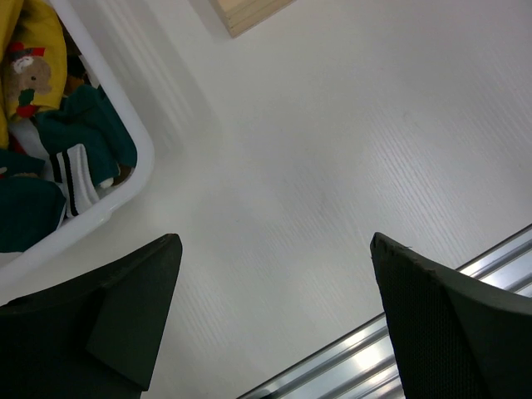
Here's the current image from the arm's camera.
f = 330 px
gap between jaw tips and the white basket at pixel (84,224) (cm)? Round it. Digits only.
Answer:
19
